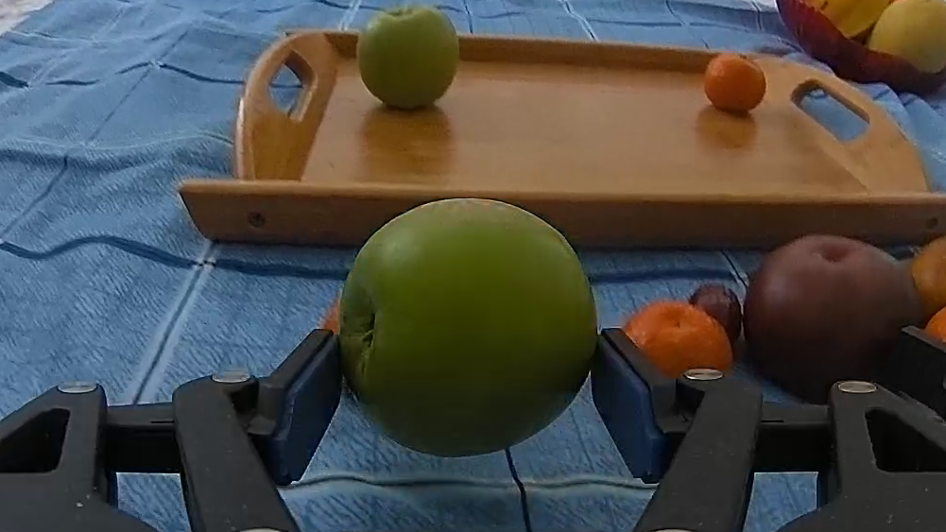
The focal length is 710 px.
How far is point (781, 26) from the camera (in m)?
0.681
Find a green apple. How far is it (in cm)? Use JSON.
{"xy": [468, 324], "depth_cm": 12.8}
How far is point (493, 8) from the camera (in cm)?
66.9
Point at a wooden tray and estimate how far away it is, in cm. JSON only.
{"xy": [570, 135], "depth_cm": 38.6}
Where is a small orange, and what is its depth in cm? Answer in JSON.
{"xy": [735, 83], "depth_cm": 42.5}
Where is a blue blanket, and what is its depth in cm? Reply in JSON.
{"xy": [3, 239], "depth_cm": 25.8}
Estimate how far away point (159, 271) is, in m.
0.247
